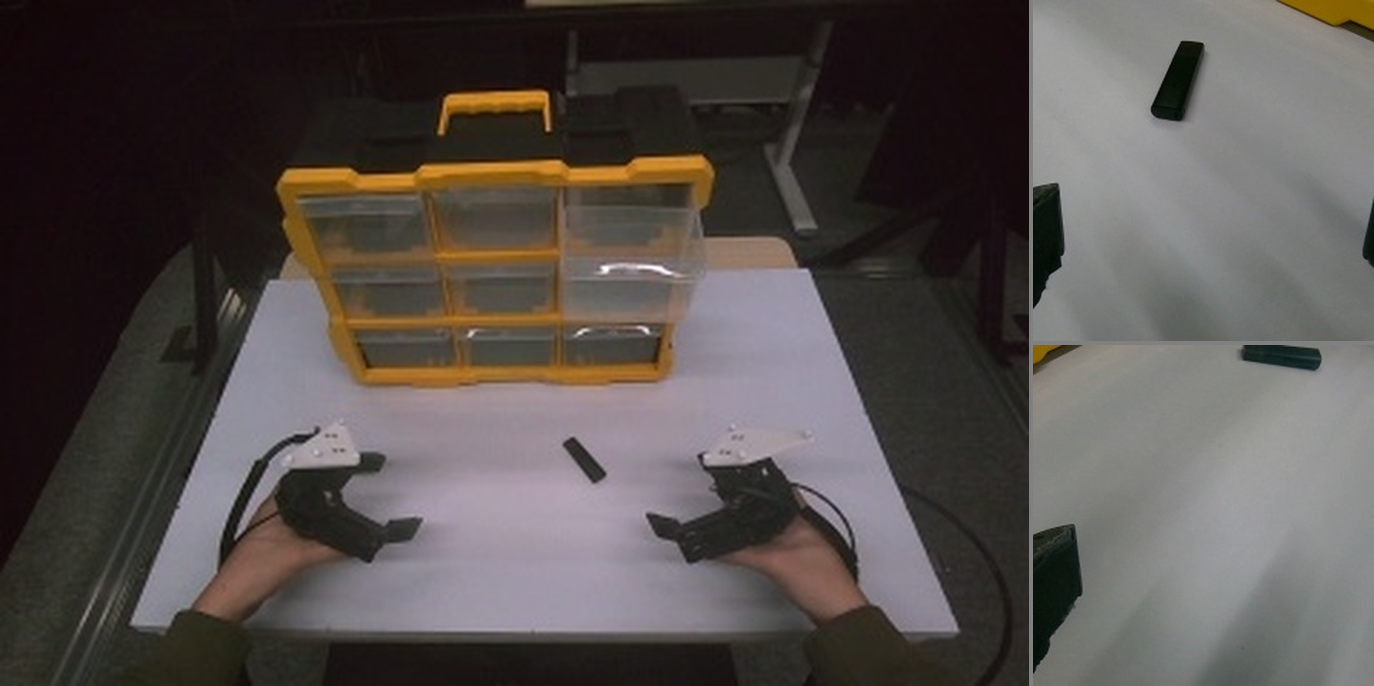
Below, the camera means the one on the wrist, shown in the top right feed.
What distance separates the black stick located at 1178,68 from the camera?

18.5 centimetres

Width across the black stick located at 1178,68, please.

1.7 centimetres

